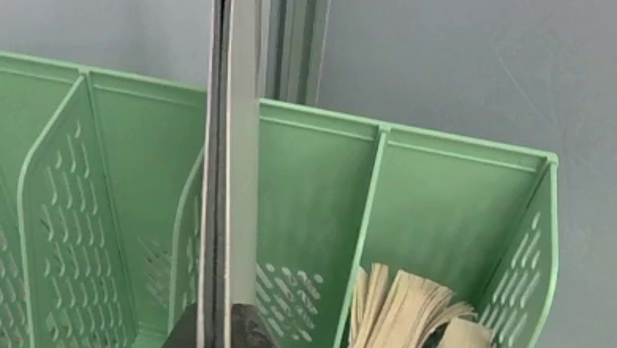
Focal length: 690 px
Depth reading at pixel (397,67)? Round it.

roughly 46 centimeters

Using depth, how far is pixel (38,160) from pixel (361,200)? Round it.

roughly 17 centimeters

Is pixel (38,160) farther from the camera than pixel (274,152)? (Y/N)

N

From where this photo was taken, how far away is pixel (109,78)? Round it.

roughly 36 centimeters

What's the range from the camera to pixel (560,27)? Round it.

roughly 36 centimeters

